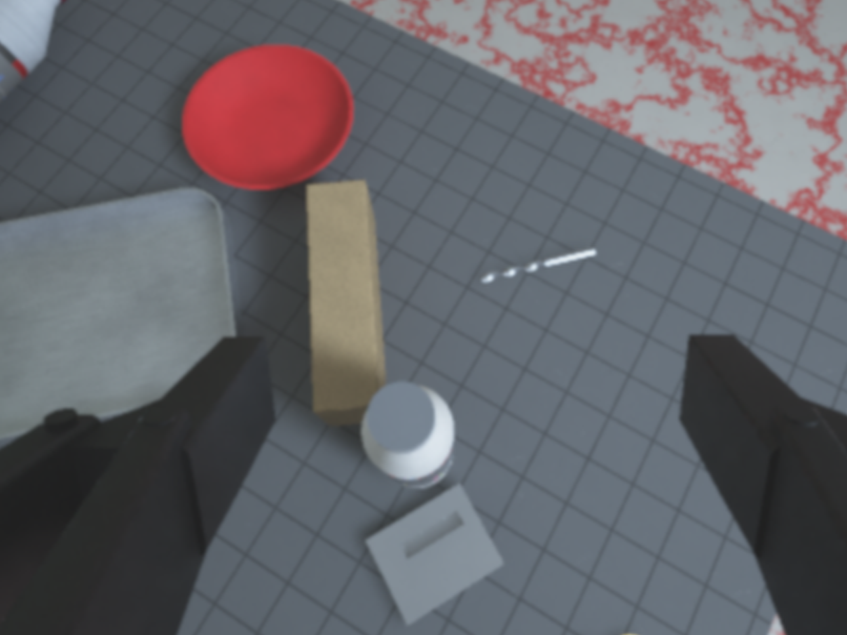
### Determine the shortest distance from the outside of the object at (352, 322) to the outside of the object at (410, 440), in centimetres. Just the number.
0.4

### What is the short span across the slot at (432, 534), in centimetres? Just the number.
0.9

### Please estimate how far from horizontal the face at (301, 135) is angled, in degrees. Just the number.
0

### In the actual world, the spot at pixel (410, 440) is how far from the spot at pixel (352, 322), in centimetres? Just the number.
12.3

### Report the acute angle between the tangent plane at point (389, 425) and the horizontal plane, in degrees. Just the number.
0

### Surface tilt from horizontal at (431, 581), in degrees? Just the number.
0

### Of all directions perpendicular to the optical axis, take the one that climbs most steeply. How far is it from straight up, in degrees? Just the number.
73

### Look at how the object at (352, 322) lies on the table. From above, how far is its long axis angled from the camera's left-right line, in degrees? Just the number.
85

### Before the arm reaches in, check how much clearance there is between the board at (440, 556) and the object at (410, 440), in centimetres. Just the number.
0.8

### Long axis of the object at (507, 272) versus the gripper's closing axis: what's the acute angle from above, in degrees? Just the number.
15

